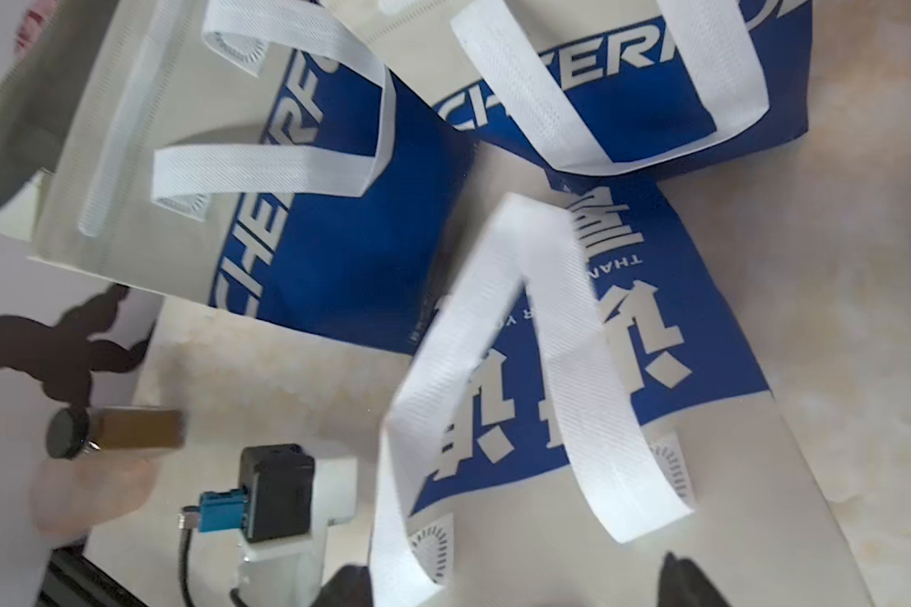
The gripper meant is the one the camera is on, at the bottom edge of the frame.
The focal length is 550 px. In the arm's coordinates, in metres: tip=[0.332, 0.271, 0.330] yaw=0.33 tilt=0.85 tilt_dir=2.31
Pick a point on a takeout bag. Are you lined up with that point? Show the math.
Takeout bag: at (590, 12)
Spot straight below the gripper: (625, 539)
Error right in the image ≈ -0.012 m
Error up in the image ≈ 0.204 m
Image right, in the arm's axes = (cos(yaw), sin(yaw)) = (cos(0.33), sin(0.33)) = (0.946, 0.324)
Image up, in the arm's axes = (-sin(yaw), cos(yaw)) = (-0.324, 0.946)
Move = error right · image right + error up · image up = -0.012 · (0.946, 0.324) + 0.204 · (-0.324, 0.946) = (-0.077, 0.189) m
New position = tip + move = (0.332, 0.271) + (-0.077, 0.189) = (0.255, 0.460) m
Distance to move = √((-0.077)² + 0.189²) = 0.204 m
Lined up (within 0.02 m)? 0.204 ≥ 0.02, so no
